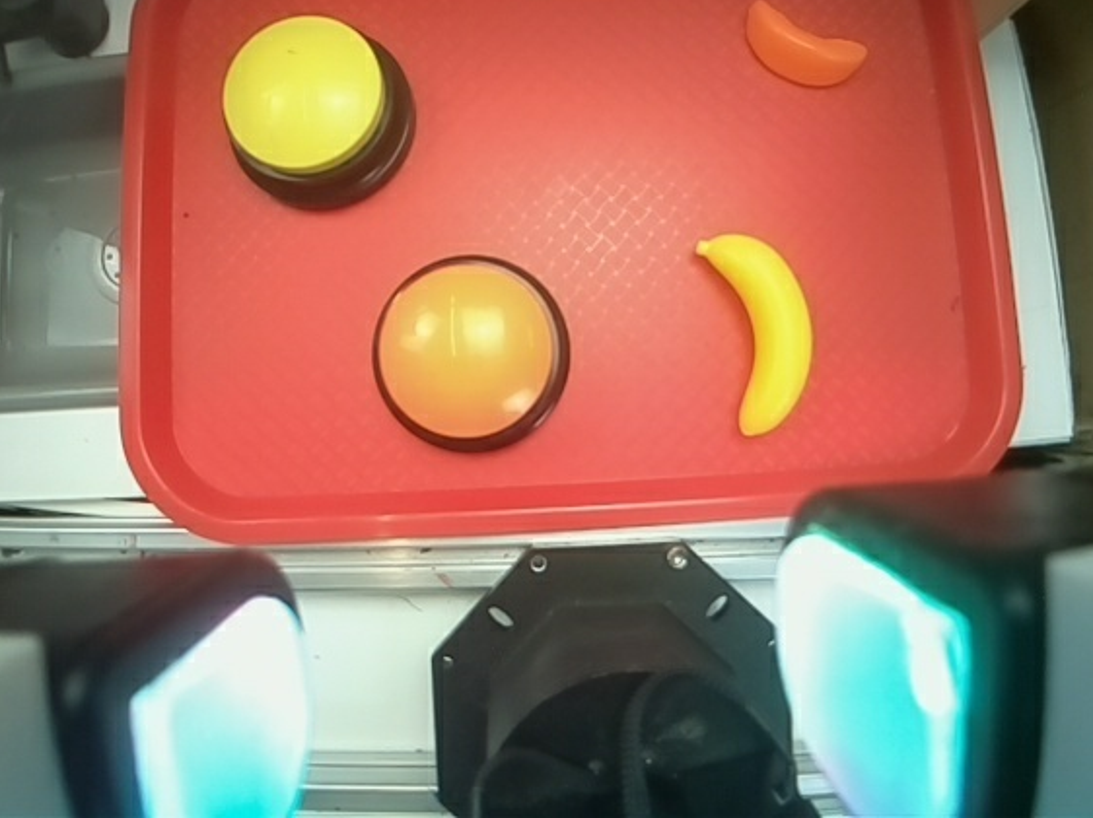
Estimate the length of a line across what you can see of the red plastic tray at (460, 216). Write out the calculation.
Real span ≈ 43.1 cm
Opposite edges: (124, 234), (998, 189)
Apparent span = sqrt((998 - 124)^2 + (234 - 189)^2) = 875 px
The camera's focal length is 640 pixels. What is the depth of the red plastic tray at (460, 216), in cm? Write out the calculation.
Depth = focal length * real span / apparent span = 640 * 43.1 / 875 = 31.5 cm
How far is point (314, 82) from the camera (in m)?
0.28
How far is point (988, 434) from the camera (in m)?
0.30
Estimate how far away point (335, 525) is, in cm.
29.8
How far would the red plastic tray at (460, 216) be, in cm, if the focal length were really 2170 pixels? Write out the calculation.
Depth = focal length * real span / apparent span = 2170 * 43.1 / 875 = 106.9 cm
